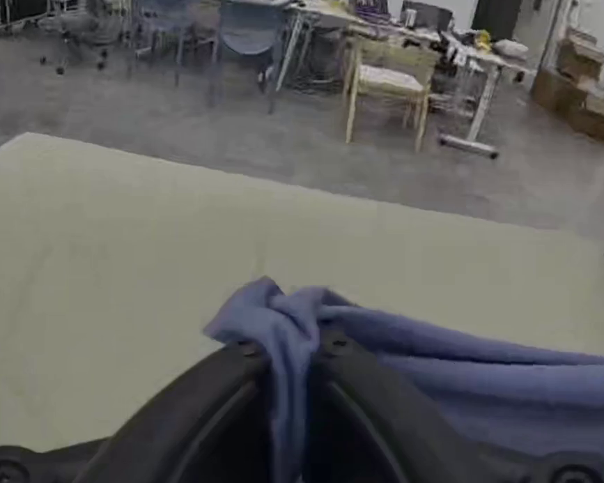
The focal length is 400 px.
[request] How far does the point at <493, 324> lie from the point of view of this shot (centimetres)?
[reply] 81.9 cm
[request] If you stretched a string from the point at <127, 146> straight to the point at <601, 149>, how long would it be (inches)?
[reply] 194.6 in
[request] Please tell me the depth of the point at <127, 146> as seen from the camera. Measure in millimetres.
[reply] 2077 mm
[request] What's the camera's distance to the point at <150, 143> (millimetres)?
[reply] 2139 mm
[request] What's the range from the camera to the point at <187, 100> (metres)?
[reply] 2.719 m
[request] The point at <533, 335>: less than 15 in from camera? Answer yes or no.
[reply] No
